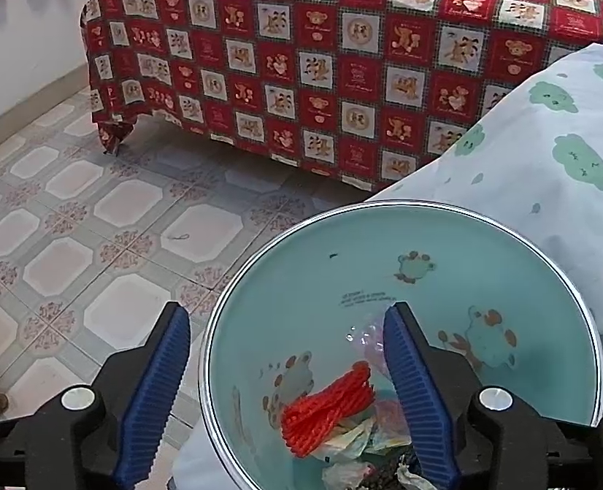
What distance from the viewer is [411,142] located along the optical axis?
88.5cm

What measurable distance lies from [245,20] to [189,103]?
0.346m

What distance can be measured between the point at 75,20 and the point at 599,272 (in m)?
2.311

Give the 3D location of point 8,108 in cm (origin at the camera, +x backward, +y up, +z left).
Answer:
(-167.6, 59.6, 134.3)

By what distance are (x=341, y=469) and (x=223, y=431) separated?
0.185 m

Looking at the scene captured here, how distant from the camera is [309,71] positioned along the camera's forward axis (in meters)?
0.896

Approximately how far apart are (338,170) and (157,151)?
2.427ft

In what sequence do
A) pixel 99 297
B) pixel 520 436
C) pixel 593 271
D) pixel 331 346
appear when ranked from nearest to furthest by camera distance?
pixel 520 436
pixel 593 271
pixel 331 346
pixel 99 297

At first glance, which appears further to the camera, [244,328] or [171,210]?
[171,210]

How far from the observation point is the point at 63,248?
3.860 feet

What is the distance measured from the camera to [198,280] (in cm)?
107.1

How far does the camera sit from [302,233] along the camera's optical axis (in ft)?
0.959

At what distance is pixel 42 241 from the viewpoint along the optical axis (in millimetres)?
1200

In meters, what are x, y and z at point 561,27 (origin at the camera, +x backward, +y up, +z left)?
(-0.576, 0.337, -0.425)

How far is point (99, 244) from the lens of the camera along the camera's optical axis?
1180mm

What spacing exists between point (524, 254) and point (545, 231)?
41 mm

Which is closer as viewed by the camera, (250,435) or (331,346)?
(250,435)

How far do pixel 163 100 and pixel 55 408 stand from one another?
49.94 inches

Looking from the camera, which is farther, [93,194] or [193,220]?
[93,194]

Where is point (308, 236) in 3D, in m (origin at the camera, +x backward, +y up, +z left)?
(-0.297, 0.005, -0.005)

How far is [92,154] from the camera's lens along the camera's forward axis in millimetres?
1516

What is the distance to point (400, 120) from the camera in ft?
2.833

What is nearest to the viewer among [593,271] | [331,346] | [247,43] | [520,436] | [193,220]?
[520,436]
